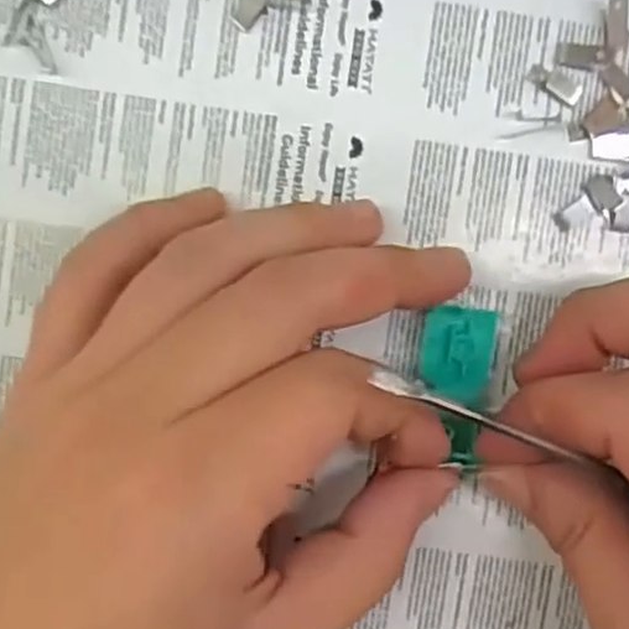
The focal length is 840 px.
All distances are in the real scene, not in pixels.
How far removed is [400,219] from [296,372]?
0.213 feet

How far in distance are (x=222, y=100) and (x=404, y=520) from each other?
0.115m

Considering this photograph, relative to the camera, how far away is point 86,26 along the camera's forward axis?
0.709 feet

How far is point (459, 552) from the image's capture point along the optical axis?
0.220 metres

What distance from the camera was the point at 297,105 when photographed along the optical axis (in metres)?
0.218

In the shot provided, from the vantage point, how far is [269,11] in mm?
216

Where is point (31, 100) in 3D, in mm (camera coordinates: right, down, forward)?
(-72, -54, 216)

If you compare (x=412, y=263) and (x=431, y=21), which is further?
(x=431, y=21)

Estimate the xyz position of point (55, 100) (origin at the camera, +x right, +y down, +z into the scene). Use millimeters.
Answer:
(-66, -54, 216)

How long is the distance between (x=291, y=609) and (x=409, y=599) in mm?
51

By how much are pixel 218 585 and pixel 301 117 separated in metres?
0.119

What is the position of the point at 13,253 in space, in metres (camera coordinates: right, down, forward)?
(-0.077, -0.016, 0.217)

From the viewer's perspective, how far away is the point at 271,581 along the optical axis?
7.37 inches

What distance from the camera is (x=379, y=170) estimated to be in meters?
0.218

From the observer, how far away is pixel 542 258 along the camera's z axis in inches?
8.63

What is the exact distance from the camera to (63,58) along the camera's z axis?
216mm

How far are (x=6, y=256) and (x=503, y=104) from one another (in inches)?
5.25

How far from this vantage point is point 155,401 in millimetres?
159

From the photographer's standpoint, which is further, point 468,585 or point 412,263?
point 468,585

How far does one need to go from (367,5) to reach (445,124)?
36 mm
